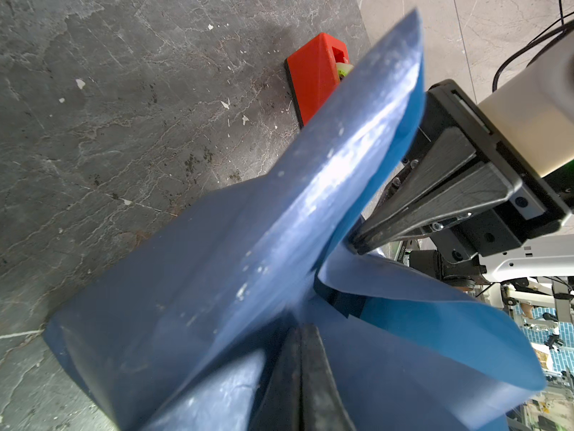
distance from camera to the red tape dispenser near (316, 78):
12 inches
the spot at (503, 269) ↔ the red tape dispenser near (316, 78) distance:
16 inches
farther target (the spot at (60, 362), the spot at (356, 405)):
the spot at (60, 362)
camera range to the spot at (234, 122):
10 inches
range the spot at (151, 33) to the spot at (531, 257):
21 inches
distance from the spot at (356, 405) to the spot at (60, 362):
6 inches
